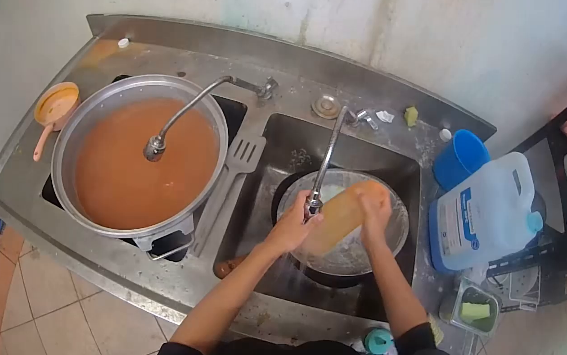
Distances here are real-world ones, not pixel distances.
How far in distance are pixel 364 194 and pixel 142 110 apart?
2.131 ft

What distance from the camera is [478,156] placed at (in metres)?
0.637

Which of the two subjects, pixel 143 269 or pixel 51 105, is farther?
pixel 51 105

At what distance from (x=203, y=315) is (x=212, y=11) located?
0.751m

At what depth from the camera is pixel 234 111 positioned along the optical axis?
71.1 centimetres

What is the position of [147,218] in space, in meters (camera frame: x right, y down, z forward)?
(-0.405, 0.123, 0.752)

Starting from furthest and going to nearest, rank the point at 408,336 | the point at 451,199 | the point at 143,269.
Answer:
1. the point at 451,199
2. the point at 143,269
3. the point at 408,336

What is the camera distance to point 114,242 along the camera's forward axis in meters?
0.508

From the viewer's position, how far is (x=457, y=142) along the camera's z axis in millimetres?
616

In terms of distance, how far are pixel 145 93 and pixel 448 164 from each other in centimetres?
94.3

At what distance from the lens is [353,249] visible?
816 millimetres

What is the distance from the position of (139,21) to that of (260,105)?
523mm

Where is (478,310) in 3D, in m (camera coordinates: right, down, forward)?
(0.463, 0.306, 0.475)

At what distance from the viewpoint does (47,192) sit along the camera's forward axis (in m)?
0.515

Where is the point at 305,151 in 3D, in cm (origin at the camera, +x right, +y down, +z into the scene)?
(7.1, -8.1, 88.2)

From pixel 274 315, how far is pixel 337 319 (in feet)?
0.450

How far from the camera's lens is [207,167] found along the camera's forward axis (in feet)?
2.682

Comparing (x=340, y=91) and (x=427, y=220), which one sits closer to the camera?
(x=427, y=220)

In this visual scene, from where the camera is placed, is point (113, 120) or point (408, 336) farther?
point (113, 120)

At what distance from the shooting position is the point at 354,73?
32.74 inches

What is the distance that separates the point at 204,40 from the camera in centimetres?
78.0

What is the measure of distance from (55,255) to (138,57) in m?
0.647

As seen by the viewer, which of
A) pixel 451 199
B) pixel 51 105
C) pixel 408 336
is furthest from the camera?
pixel 51 105
